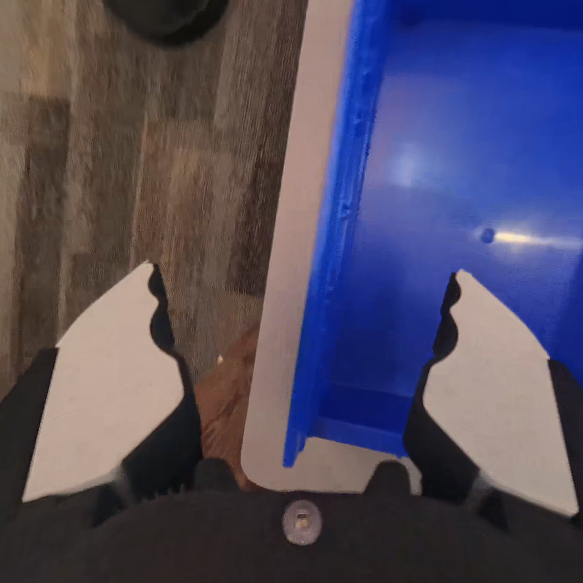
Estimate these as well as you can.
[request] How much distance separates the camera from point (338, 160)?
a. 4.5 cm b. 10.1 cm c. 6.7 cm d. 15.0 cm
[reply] d.
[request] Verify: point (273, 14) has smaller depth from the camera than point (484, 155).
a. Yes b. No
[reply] b.
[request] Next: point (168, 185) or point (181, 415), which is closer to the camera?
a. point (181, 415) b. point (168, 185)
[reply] a.
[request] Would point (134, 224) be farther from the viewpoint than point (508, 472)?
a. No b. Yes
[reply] b.
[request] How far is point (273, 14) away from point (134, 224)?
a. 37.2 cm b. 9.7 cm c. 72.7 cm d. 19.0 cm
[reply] c.
